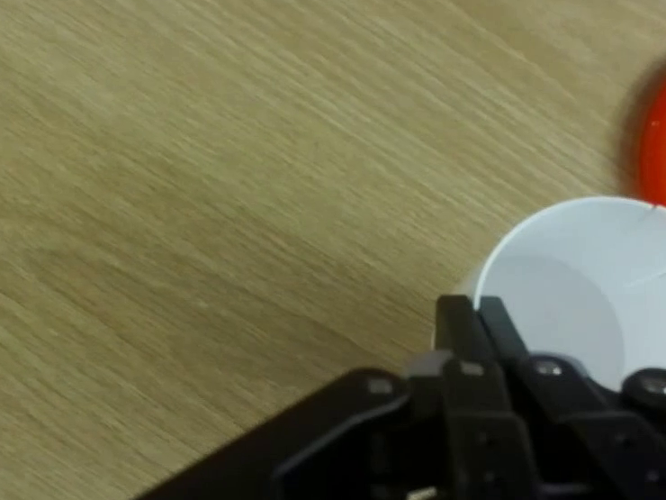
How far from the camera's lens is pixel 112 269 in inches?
10.12

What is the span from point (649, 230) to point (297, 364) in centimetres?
13.6

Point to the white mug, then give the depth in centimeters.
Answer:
[622, 289], 19.6 centimeters

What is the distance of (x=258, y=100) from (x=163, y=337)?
10.2cm

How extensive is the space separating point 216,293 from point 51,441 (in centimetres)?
8.1

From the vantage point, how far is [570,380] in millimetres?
122

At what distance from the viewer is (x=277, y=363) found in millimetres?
257

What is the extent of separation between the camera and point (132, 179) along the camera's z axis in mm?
262

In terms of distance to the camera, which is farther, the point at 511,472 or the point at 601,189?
the point at 601,189

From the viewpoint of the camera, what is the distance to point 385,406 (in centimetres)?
11.4

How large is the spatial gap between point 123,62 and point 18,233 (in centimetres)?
7.9

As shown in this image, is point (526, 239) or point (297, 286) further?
point (297, 286)

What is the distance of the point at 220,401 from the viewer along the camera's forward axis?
25.3 cm

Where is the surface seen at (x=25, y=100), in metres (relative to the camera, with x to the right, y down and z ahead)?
(-0.120, -0.058, 0.264)

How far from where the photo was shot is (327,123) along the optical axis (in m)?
0.272

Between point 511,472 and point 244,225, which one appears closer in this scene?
point 511,472

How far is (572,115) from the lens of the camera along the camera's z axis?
28.1 centimetres

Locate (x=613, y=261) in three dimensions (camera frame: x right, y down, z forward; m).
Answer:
(0.083, 0.004, 0.193)
